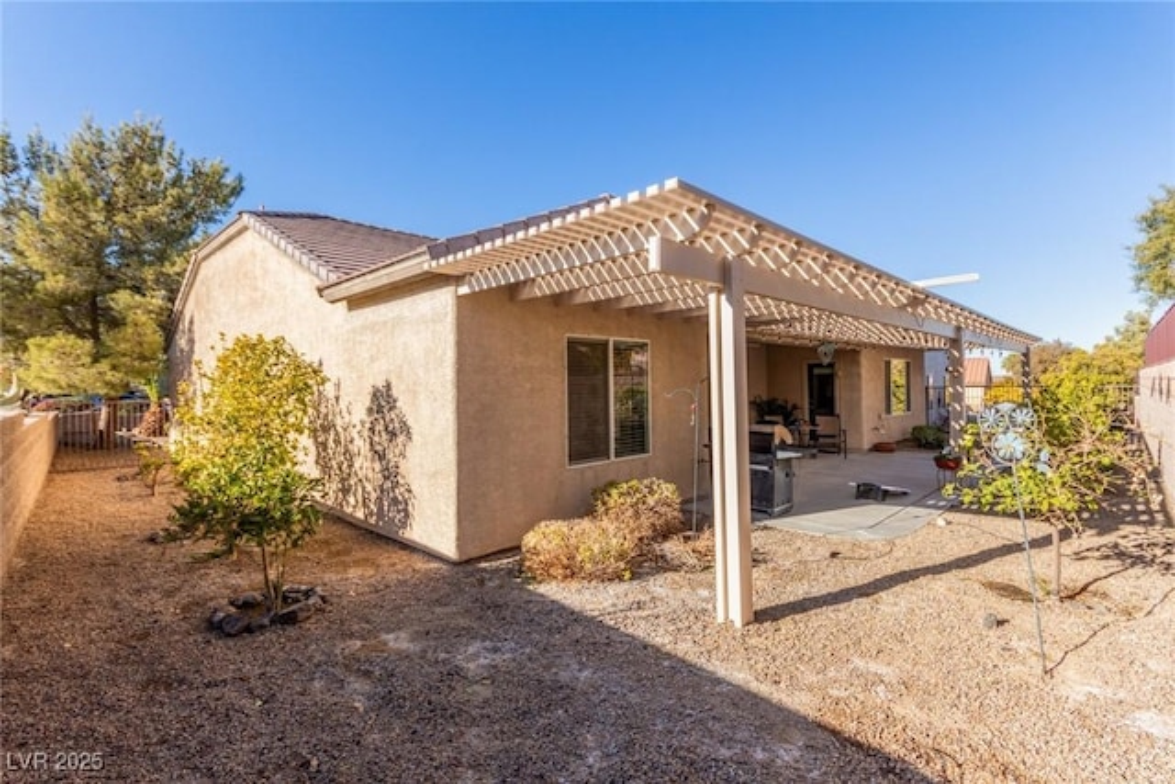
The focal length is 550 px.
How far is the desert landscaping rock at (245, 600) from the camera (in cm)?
518.6
